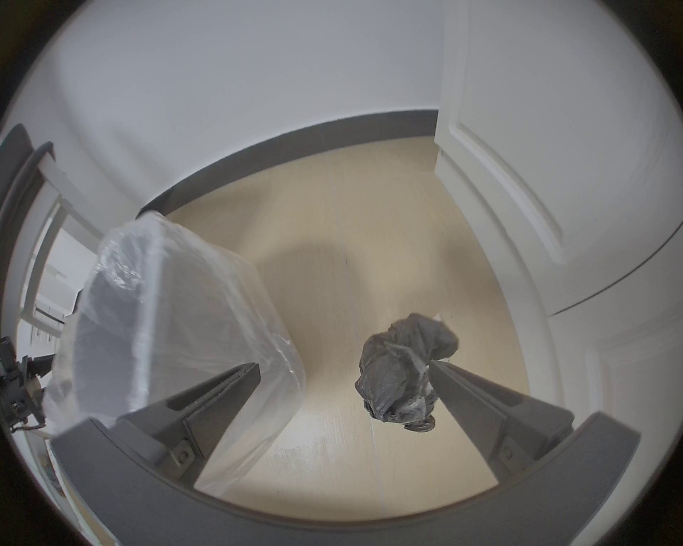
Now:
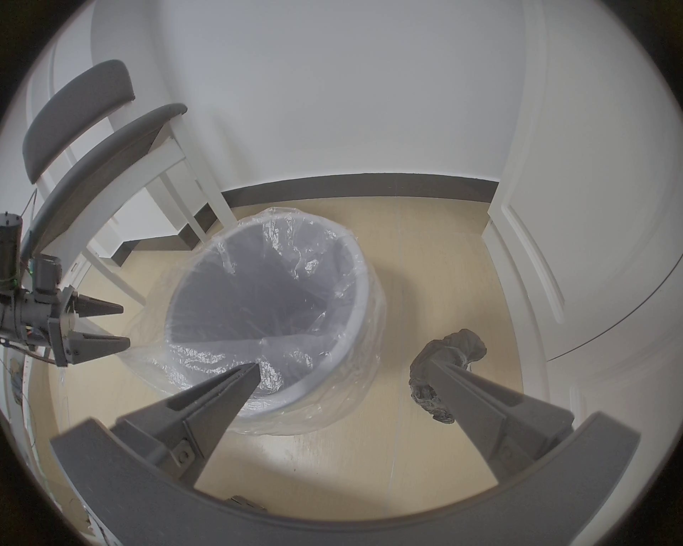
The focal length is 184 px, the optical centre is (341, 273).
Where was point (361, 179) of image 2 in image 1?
[281, 142]
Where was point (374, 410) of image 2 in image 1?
[339, 416]
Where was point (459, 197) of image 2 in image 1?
[402, 136]
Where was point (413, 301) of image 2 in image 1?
[362, 270]
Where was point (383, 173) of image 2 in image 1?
[304, 129]
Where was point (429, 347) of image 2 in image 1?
[368, 348]
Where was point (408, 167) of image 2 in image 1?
[331, 115]
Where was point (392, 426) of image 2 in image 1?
[366, 431]
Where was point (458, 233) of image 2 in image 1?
[406, 175]
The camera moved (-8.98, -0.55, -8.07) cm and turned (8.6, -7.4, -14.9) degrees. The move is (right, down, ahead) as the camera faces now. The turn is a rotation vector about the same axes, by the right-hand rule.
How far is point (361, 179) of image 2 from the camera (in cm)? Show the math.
In image 1: (281, 142)
Lens distortion: too large to triangulate
Depth by eye ≈ 61.6 cm
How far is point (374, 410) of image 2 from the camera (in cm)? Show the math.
In image 1: (339, 416)
Lens distortion: too large to triangulate
Depth by eye ≈ 27.4 cm
